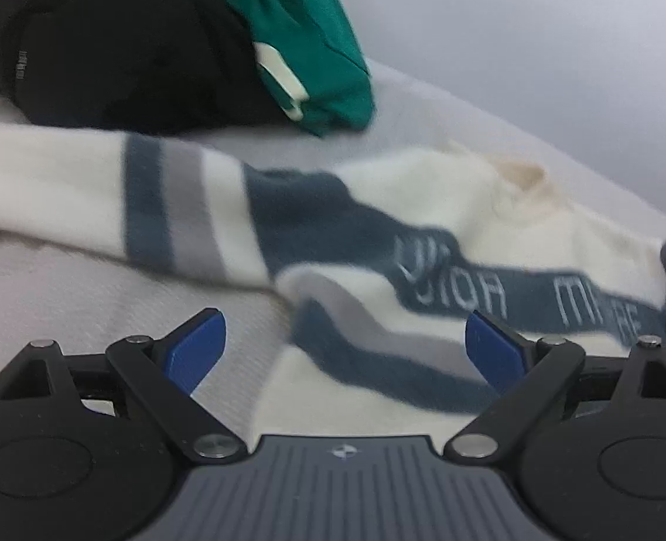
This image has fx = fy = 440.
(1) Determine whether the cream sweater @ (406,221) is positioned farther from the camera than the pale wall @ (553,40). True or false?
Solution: false
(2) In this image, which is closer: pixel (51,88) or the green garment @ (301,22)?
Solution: pixel (51,88)
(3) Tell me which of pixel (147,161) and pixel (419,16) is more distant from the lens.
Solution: pixel (419,16)
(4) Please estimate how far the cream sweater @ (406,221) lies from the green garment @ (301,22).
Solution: roughly 11.2 inches
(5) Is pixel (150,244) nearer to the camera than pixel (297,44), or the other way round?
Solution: pixel (150,244)
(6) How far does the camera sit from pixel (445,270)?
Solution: roughly 14.5 inches
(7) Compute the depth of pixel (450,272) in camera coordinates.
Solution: roughly 14.9 inches
